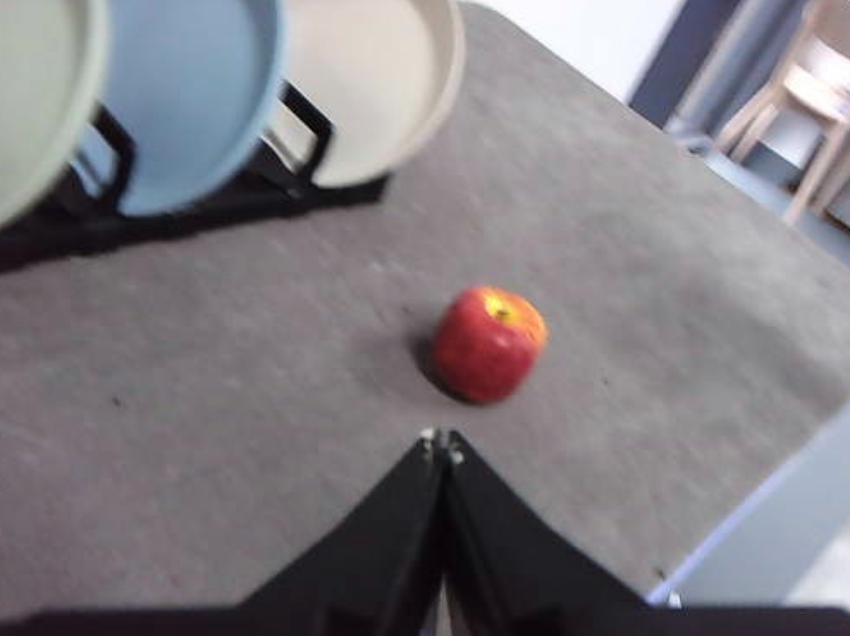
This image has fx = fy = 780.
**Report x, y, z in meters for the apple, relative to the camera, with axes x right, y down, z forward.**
0.031, 0.021, 0.491

